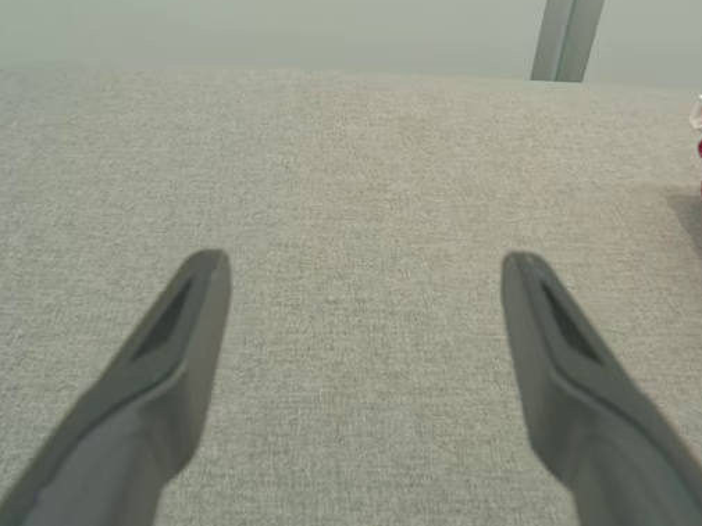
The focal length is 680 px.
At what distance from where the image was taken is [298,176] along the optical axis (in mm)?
336

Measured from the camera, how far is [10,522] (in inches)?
2.59

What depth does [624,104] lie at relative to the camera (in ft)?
1.423

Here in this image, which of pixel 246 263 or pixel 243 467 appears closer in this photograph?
pixel 243 467

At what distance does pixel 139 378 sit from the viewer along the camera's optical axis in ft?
0.274

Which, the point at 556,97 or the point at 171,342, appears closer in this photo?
the point at 171,342

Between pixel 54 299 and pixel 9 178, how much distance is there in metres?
0.099

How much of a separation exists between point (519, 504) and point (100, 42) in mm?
677

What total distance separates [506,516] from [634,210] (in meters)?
0.187

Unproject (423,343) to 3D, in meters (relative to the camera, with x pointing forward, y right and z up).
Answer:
(0.253, 0.027, -0.030)

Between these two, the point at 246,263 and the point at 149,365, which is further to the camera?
the point at 246,263

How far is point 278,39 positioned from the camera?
73.3 cm

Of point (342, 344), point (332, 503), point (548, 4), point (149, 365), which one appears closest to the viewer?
point (149, 365)

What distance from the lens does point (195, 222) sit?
30.0 cm

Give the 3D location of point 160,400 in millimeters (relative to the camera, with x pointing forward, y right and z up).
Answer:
(83, -23, -17)

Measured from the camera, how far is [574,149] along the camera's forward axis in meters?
0.378

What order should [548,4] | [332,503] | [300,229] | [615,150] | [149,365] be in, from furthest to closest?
[548,4] → [615,150] → [300,229] → [332,503] → [149,365]

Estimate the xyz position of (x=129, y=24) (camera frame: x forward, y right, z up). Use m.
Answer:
(0.708, -0.235, 0.255)

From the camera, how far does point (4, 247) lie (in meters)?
0.279

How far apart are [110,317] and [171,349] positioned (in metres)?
0.176

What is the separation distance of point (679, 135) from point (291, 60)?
46.2cm

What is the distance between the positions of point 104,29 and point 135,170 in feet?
1.498

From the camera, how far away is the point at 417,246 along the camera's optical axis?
0.976ft
